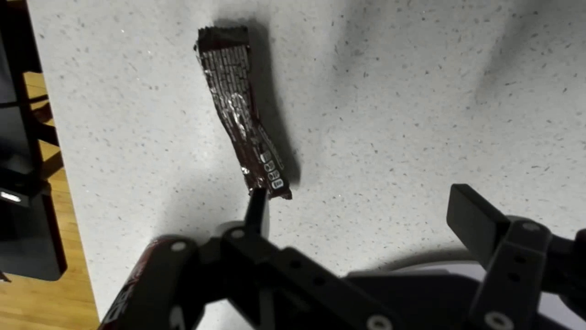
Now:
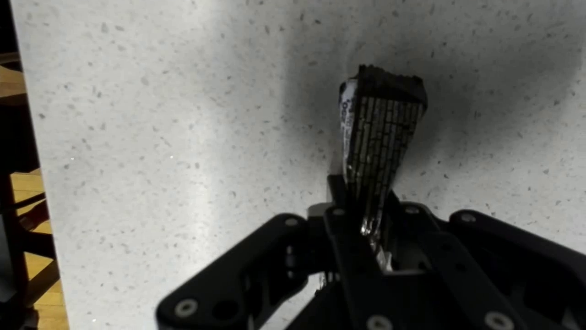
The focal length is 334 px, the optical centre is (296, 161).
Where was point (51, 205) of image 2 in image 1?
[52, 104]
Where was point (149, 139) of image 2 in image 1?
[121, 63]
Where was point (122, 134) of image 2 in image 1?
[101, 57]
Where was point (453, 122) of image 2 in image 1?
[349, 77]
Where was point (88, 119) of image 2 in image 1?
[76, 43]
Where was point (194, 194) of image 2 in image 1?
[155, 108]
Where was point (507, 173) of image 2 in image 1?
[389, 121]
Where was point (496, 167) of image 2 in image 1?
[381, 116]
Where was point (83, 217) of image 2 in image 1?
[75, 116]
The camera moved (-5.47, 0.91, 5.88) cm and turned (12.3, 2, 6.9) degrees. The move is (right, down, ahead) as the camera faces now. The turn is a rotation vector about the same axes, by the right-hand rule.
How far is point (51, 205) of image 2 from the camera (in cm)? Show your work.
Match in image 1: (52, 104)
Lens distortion: small
With the camera's turn undone = (52, 104) rotated by (-12.3, -2, -6.9) degrees = (34, 207)
Parallax in x = 34 - 51 = -17 px
Pixels from centre = 34 - 296 = -262 px
Depth = (focal length · move right - pixels from centre · move ahead) / parallax = (334 · (-5.47) - (-262) · 5.88) / (-17) = (-1826.98 - (-1540.56)) / (-17) = -286.42 / (-17) = 16.8 cm
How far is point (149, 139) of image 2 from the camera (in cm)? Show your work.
Match in image 1: (121, 63)
Lens distortion: small
With the camera's turn undone = (121, 63) rotated by (-12.3, -2, -6.9) degrees = (106, 158)
Parallax in x = 106 - 149 = -43 px
Pixels from centre = 106 - 296 = -190 px
Depth = (focal length · move right - pixels from centre · move ahead) / parallax = (334 · (-5.47) - (-190) · 5.88) / (-43) = (-1826.98 - (-1117.2)) / (-43) = -709.78 / (-43) = 16.5 cm
